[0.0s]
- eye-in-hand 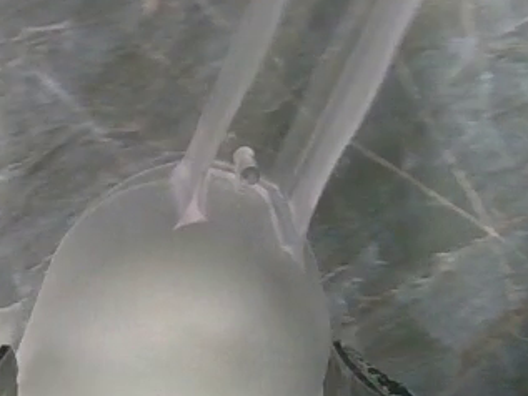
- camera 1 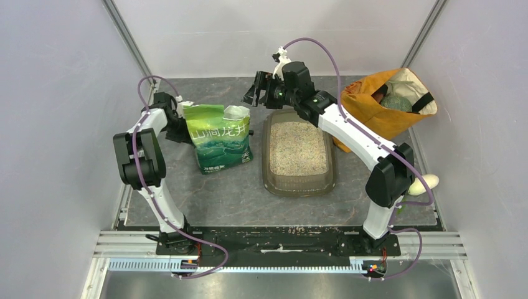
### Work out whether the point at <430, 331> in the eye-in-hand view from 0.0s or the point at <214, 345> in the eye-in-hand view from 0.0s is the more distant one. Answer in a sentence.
Of the point at <430, 331> in the eye-in-hand view from 0.0s and the point at <214, 345> in the eye-in-hand view from 0.0s, the more distant from the viewpoint is the point at <430, 331> in the eye-in-hand view from 0.0s.

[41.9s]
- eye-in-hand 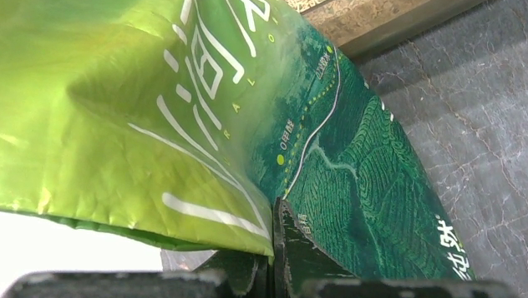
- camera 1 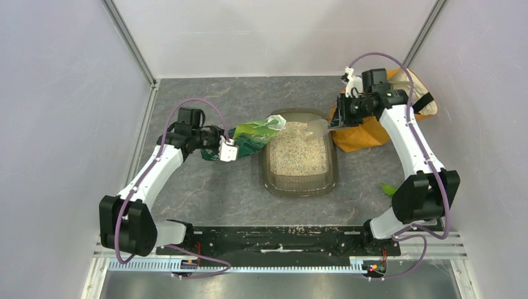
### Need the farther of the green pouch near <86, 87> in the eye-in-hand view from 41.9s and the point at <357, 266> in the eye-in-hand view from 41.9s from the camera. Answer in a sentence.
Looking at the green pouch near <86, 87> in the eye-in-hand view from 41.9s and the point at <357, 266> in the eye-in-hand view from 41.9s, the one further back is the point at <357, 266> in the eye-in-hand view from 41.9s.

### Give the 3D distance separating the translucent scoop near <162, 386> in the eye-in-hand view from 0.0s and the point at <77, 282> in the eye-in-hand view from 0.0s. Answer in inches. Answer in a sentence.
The distance of the translucent scoop near <162, 386> in the eye-in-hand view from 0.0s from the point at <77, 282> in the eye-in-hand view from 0.0s is about 1 in.

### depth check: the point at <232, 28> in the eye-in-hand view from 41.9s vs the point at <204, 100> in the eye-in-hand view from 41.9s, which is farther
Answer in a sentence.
Between the point at <232, 28> in the eye-in-hand view from 41.9s and the point at <204, 100> in the eye-in-hand view from 41.9s, the one lying at greater depth is the point at <232, 28> in the eye-in-hand view from 41.9s.

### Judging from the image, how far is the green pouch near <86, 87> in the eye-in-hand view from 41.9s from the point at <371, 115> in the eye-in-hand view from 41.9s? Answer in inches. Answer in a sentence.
As the crow flies, the green pouch near <86, 87> in the eye-in-hand view from 41.9s to the point at <371, 115> in the eye-in-hand view from 41.9s is 7 in.

